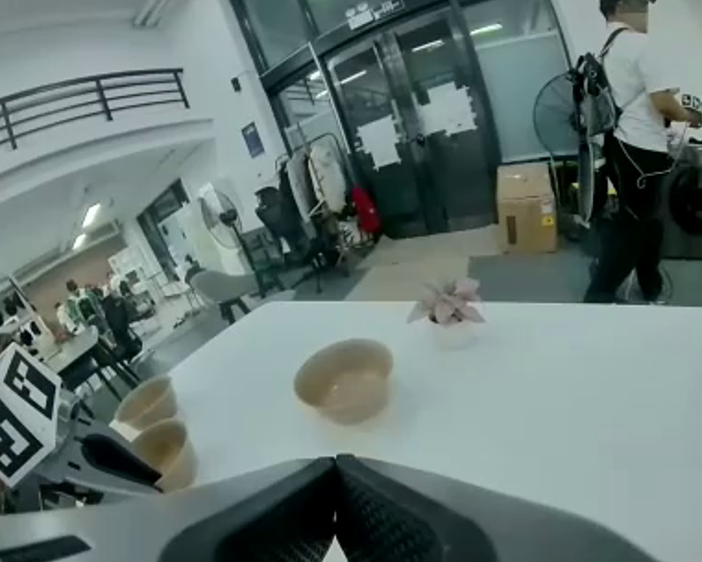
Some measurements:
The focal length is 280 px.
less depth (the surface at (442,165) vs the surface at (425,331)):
The surface at (425,331)
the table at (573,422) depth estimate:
0.2 m
